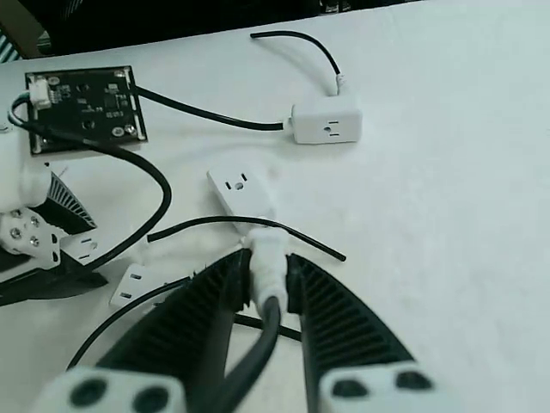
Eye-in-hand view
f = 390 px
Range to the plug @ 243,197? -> It's roughly 25.1 centimeters from the lens.
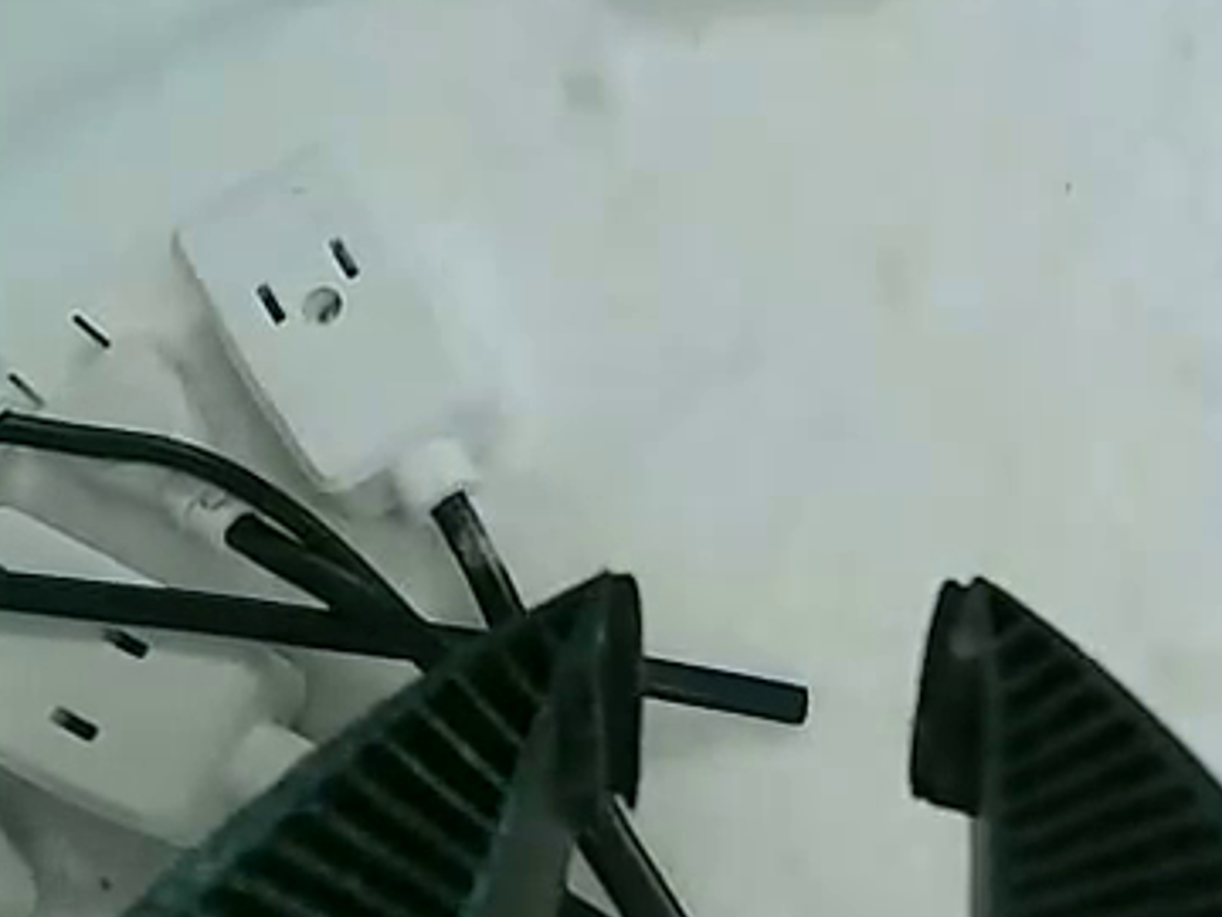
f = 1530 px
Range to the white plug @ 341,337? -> It's roughly 20.7 centimeters from the lens.
